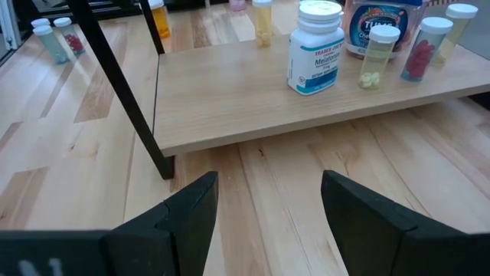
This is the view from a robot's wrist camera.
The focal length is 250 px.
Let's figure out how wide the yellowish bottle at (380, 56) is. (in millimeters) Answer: 23
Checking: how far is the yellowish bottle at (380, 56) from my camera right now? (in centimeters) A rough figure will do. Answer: 25
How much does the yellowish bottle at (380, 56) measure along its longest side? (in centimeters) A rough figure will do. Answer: 6
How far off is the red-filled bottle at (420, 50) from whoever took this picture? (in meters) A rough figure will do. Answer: 0.26
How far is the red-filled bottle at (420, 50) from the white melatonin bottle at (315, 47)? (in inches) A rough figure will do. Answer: 5
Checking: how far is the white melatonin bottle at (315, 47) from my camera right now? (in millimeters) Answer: 237
